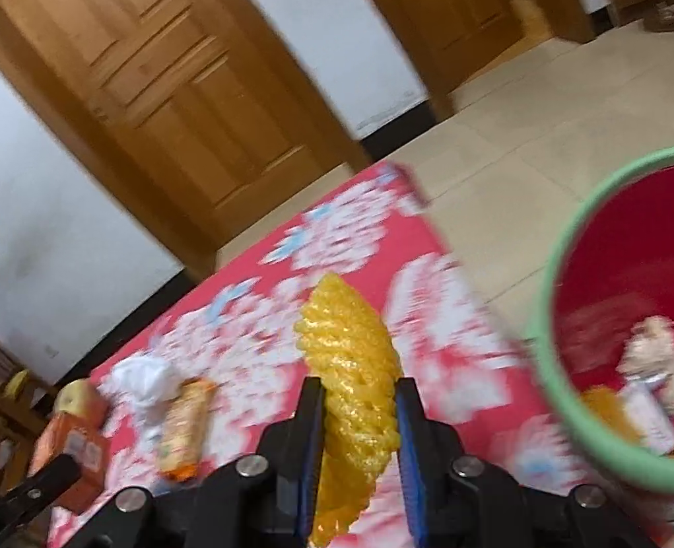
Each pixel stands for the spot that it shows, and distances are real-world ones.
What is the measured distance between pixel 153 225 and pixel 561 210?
1.59m

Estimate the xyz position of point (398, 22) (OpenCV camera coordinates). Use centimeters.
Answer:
(22.8, -99.3, 136.2)

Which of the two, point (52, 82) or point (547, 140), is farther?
point (52, 82)

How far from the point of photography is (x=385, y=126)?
63.66 inches

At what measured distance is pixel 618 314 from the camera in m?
0.33

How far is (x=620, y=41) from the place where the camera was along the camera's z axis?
131.5cm

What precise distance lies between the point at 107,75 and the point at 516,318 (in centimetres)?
183.2

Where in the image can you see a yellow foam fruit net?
(349, 358)

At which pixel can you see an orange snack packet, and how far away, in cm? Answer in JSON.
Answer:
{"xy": [184, 430], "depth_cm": 28.5}

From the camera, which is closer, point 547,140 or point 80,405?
point 80,405

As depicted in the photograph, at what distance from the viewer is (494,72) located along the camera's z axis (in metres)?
1.72

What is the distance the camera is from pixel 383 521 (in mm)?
178

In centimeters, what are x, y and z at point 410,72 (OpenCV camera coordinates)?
(29.3, -82.7, 149.4)

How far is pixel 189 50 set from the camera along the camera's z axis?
146.5 cm

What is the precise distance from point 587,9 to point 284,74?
1.49m

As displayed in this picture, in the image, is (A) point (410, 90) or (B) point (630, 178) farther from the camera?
(A) point (410, 90)

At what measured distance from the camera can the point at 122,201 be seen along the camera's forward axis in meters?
1.58

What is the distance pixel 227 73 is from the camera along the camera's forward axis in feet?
5.10

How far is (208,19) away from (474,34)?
128.9cm
